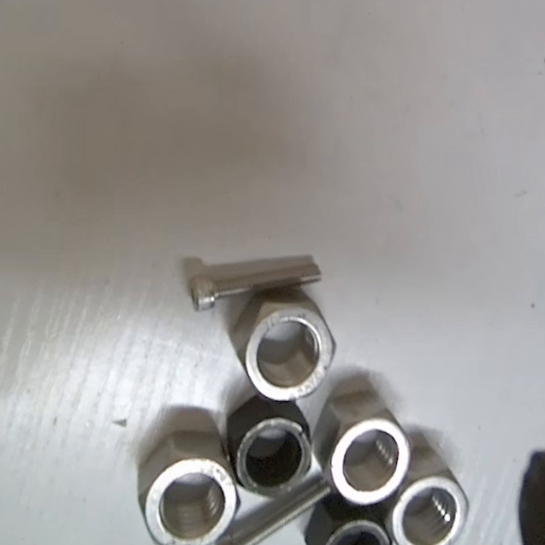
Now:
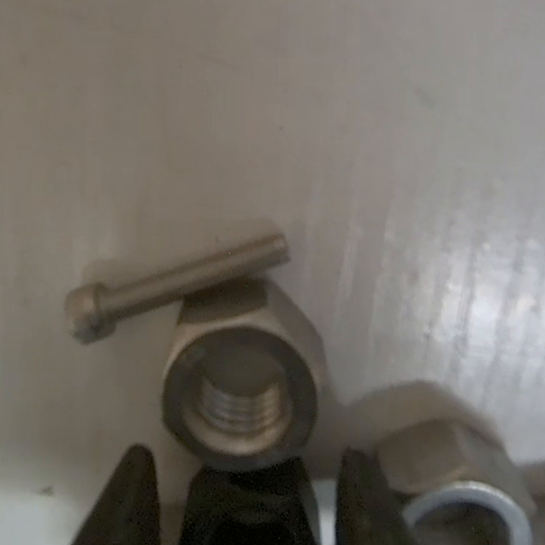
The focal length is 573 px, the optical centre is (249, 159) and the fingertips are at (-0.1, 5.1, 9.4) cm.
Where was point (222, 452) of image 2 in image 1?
[265, 391]
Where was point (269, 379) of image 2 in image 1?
[296, 350]
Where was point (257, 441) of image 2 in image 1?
[285, 389]
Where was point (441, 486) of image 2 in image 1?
[367, 420]
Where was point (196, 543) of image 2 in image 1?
[239, 448]
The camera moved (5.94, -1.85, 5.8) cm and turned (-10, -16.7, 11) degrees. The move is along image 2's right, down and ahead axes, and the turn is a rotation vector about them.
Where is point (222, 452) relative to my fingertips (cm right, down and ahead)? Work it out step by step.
Match in image 1: (265, 391)
Lens distortion: small
Without the rotation = (265, 391) rotated by (10, 16.7, -11) degrees = (468, 268)
Disparity in x = 468 - 222 = 246 px
Pixels from centre = 468 - 249 = 219 px
Depth = (focal length × move right - pixels from centre × move ahead) / disparity = (573 × 5.94 - 219 × 5.8) / 246 = (3403.62 - 1270.2) / 246 = 2133.42 / 246 = 8.7 cm
Right of the camera ≈ -0.4 cm
Down from the camera ≈ 4.1 cm
From the fingertips = (right, down, depth) - fingertips = (-0.4, 4.1, 8.7) - (-0.1, 5.1, 9.4) = (-0.3, -1.0, -0.7) cm
Between the fingers? maybe
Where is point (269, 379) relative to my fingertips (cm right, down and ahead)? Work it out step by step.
Match in image 1: (296, 350)
Lens distortion: small
Without the rotation = (296, 350) rotated by (10, 16.7, -11) degrees = (495, 225)
Disparity in x = 495 - 269 = 226 px
Pixels from centre = 495 - 249 = 246 px
Depth = (focal length × move right - pixels from centre × move ahead) / disparity = (573 × 5.94 - 246 × 5.8) / 226 = (3403.62 - 1426.8) / 226 = 1976.82 / 226 = 8.7 cm
Right of the camera ≈ 0.3 cm
Down from the camera ≈ 3.1 cm
From the fingertips = (right, down, depth) - fingertips = (0.3, 3.1, 8.7) - (-0.1, 5.1, 9.4) = (0.4, -2.0, -0.7) cm
Between the fingers? no
